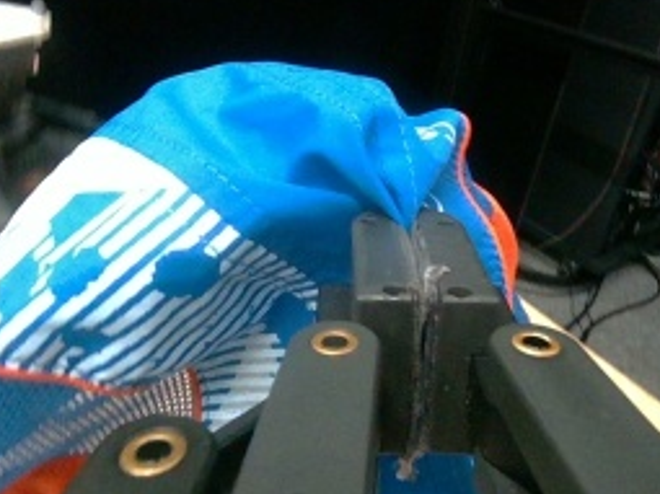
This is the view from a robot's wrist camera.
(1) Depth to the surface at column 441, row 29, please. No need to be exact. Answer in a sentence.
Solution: In camera coordinates, the surface at column 441, row 29 has a depth of 150 centimetres.
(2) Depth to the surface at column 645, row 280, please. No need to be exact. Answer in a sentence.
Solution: In camera coordinates, the surface at column 645, row 280 has a depth of 183 centimetres.
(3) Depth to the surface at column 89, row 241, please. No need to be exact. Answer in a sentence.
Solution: In camera coordinates, the surface at column 89, row 241 has a depth of 12 centimetres.
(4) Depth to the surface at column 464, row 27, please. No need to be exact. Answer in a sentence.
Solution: In camera coordinates, the surface at column 464, row 27 has a depth of 144 centimetres.
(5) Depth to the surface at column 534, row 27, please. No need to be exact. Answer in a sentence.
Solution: In camera coordinates, the surface at column 534, row 27 has a depth of 128 centimetres.
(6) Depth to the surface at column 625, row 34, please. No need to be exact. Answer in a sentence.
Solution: In camera coordinates, the surface at column 625, row 34 has a depth of 126 centimetres.
